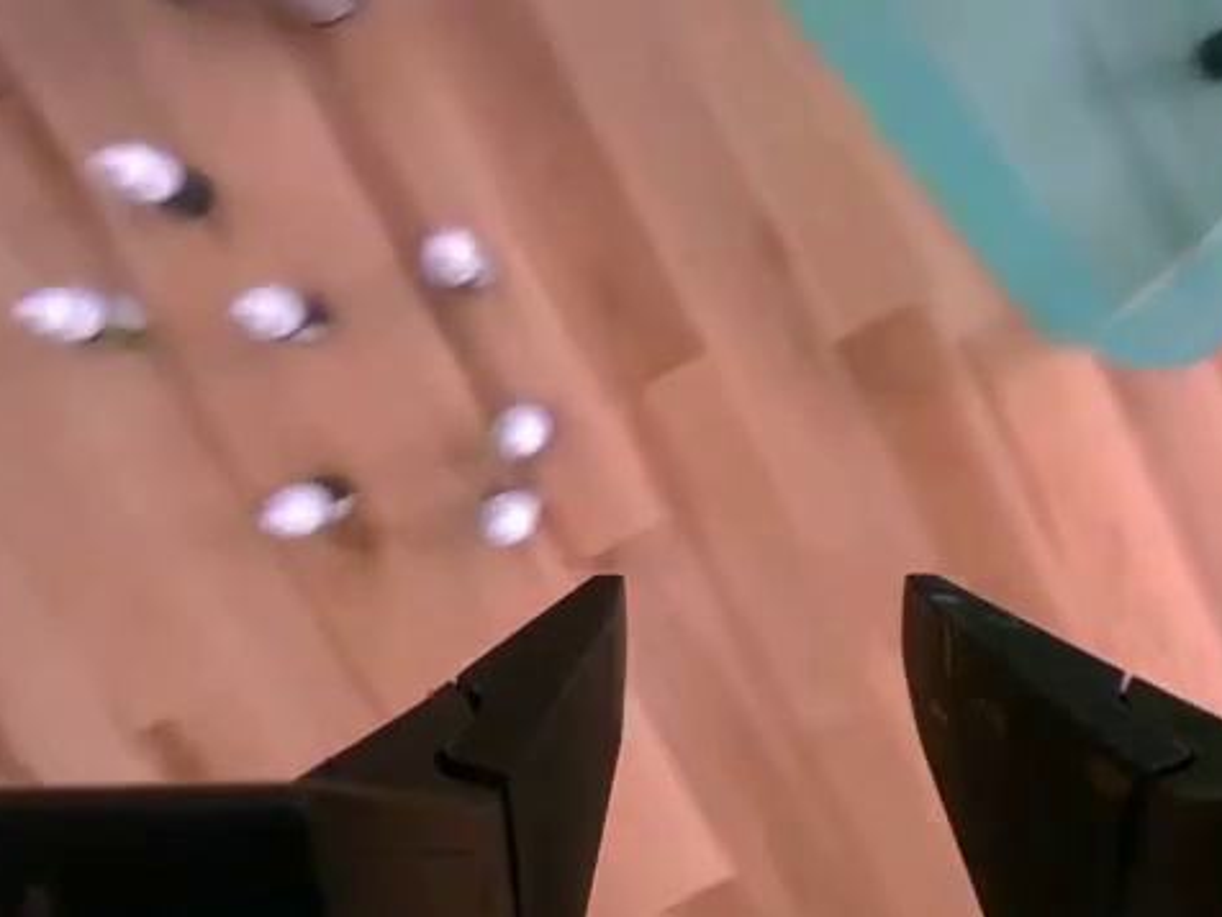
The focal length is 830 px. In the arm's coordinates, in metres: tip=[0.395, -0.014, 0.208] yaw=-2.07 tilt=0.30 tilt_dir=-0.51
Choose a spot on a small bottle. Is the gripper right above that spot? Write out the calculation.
Small bottle: at (134, 168)
Where the gripper would land: (712, 481)
Error right in the image ≈ -0.188 m
Error up in the image ≈ 0.105 m
Image right, in the arm's axes = (cos(yaw), sin(yaw)) = (cos(-2.07), sin(-2.07)) = (-0.479, -0.878)
Image up, in the arm's axes = (-sin(yaw), cos(yaw)) = (0.878, -0.479)
Move = error right · image right + error up · image up = -0.188 · (-0.479, -0.878) + 0.105 · (0.878, -0.479) = (0.182, 0.115) m
Goal = tip + move = (0.395, -0.014) + (0.182, 0.115) = (0.577, 0.101) m
Distance to move = √(0.182² + 0.115²) = 0.215 m
Lined up (within 0.02 m)? 0.215 ≥ 0.02, so no
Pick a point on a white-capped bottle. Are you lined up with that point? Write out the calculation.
White-capped bottle: at (73, 317)
Where the gripper would land: (712, 481)
Error right in the image ≈ -0.210 m
Error up in the image ≈ 0.057 m
Image right, in the arm's axes = (cos(yaw), sin(yaw)) = (cos(-2.07), sin(-2.07)) = (-0.479, -0.878)
Image up, in the arm's axes = (-sin(yaw), cos(yaw)) = (0.878, -0.479)
Move = error right · image right + error up · image up = -0.210 · (-0.479, -0.878) + 0.057 · (0.878, -0.479) = (0.151, 0.157) m
Goal = tip + move = (0.395, -0.014) + (0.151, 0.157) = (0.546, 0.143) m
Distance to move = √(0.151² + 0.157²) = 0.218 m
Lined up (within 0.02 m)? 0.218 ≥ 0.02, so no
